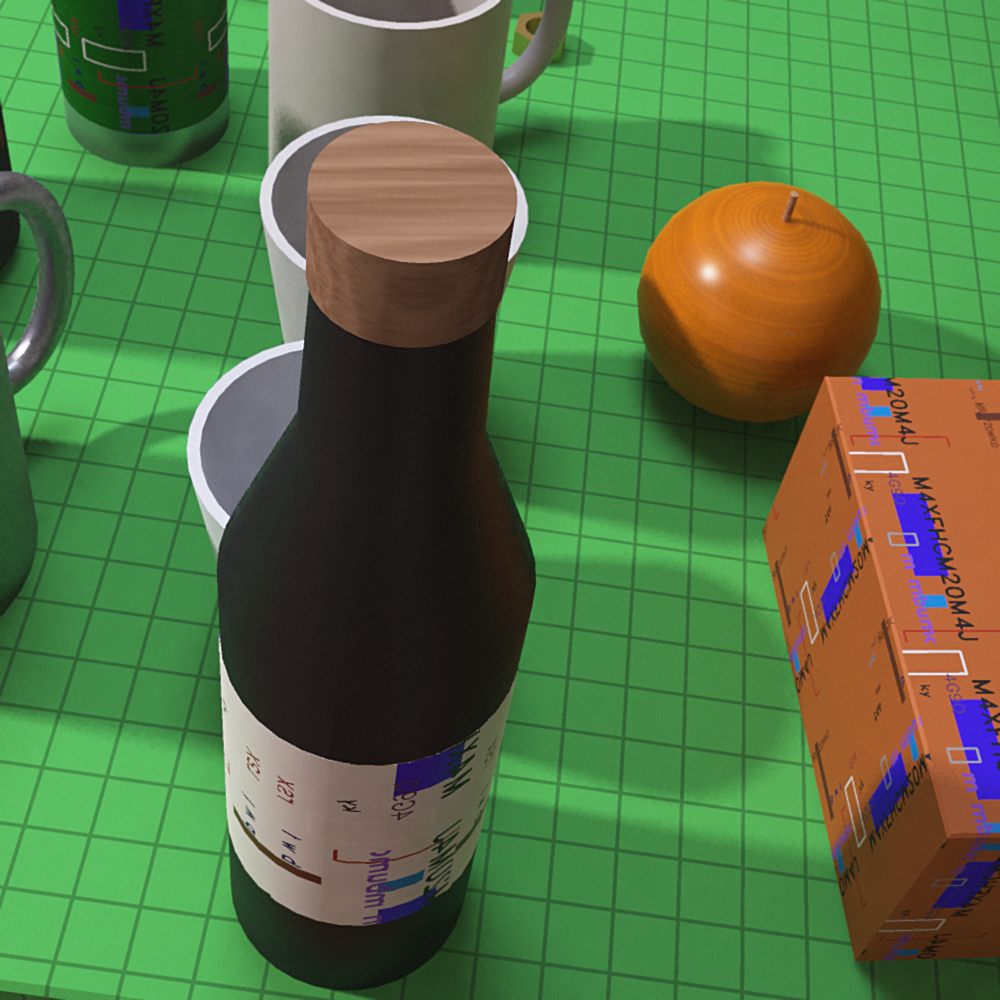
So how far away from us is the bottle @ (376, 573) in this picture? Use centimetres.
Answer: 26.9
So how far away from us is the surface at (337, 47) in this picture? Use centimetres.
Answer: 48.8
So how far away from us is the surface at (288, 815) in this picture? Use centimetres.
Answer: 32.6
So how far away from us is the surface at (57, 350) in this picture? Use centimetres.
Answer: 50.7
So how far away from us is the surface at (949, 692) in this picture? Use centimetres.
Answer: 37.8
